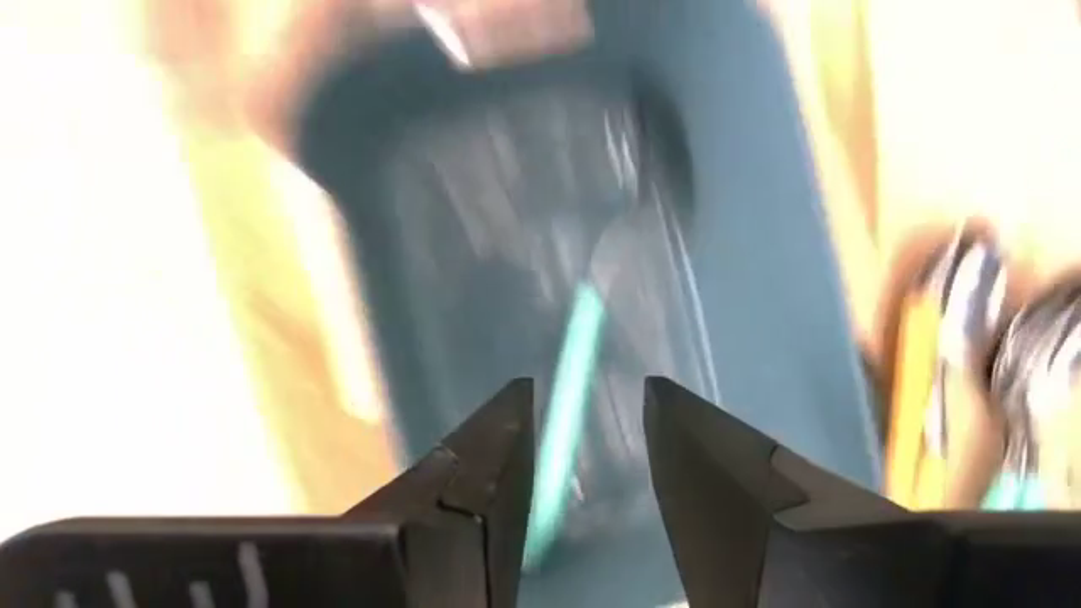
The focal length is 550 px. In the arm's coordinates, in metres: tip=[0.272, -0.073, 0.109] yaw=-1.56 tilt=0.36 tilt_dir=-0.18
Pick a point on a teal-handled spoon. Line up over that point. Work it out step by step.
Teal-handled spoon: pixel (581, 330)
Spot straight below the gripper: (550, 355)
Offset right in the image ≈ 0.014 m
Offset up in the image ≈ 0.011 m
Image right, in the arm's axes = (cos(yaw), sin(yaw)) = (cos(-1.56), sin(-1.56)) = (0.011, -1.000)
Image up, in the arm's axes = (-sin(yaw), cos(yaw)) = (1.000, 0.011)
Move = offset right × image right + offset up × image up = 0.014 × (0.011, -1.000) + 0.011 × (1.000, 0.011) = (0.011, -0.014) m
Goal = tip + move = (0.272, -0.073) + (0.011, -0.014) = (0.283, -0.087) m
Distance to move = √(0.011² + (-0.014)²) = 0.018 m
Lined up before moving (within 0.02 m)? 0.018 < 0.02, so yes
